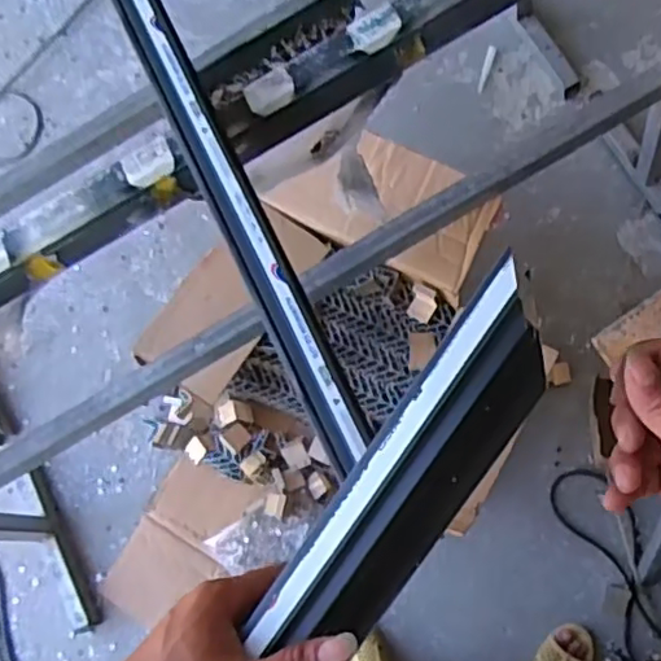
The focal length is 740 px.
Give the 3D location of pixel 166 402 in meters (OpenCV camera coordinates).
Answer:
(-0.311, 0.153, 1.527)

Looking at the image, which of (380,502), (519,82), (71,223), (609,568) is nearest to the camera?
(380,502)

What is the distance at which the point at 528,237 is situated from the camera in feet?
4.86

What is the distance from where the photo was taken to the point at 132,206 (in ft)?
2.70

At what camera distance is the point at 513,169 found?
113.0 cm

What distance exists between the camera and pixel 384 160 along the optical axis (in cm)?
124.9

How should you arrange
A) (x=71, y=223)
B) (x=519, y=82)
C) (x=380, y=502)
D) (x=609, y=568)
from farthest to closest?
(x=519, y=82) → (x=609, y=568) → (x=71, y=223) → (x=380, y=502)

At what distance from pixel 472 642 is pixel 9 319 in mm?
875

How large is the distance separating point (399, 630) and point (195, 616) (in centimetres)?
96.8

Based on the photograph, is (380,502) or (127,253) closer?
(380,502)

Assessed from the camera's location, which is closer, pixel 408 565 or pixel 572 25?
pixel 408 565

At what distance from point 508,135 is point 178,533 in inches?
40.56

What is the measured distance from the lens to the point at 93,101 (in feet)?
6.17

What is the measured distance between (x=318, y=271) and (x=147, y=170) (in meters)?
0.39

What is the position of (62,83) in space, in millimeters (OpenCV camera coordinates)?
(-567, -527, 1848)

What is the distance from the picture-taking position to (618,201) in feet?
4.55

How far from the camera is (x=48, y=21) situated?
1881mm

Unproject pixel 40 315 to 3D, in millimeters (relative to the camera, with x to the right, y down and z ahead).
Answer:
(-565, -15, 1625)

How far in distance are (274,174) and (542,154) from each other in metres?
0.45

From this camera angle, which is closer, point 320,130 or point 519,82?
point 320,130

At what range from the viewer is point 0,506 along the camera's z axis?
1539 millimetres

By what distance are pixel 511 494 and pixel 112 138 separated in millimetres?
905

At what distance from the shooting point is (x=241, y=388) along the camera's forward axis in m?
1.39
